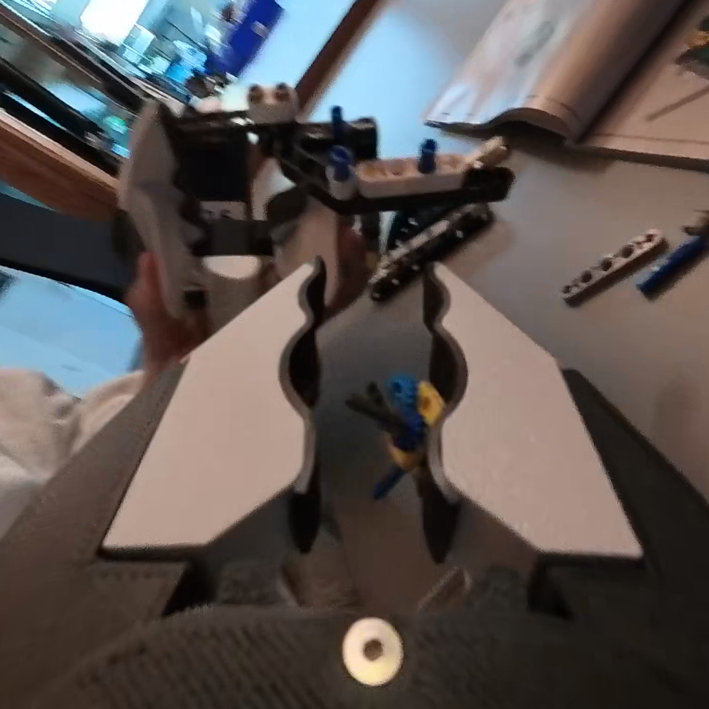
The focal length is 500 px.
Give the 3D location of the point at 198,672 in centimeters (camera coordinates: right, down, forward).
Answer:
(-1.5, 3.0, 5.2)

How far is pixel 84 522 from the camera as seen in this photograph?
70 millimetres

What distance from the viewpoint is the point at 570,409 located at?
0.084m

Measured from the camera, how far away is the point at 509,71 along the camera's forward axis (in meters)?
0.270

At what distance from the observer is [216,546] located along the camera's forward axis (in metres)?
0.067

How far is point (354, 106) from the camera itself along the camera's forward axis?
1.712 ft

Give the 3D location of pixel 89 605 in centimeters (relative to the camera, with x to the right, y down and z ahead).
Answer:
(-3.0, 2.8, 6.2)

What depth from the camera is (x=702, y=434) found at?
13.0cm

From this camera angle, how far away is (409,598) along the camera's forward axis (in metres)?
0.185

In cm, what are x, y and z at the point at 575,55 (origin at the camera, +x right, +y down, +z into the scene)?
(9.7, -13.1, 19.9)

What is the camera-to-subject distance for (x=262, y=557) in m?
0.073

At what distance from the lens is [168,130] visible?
0.153 meters
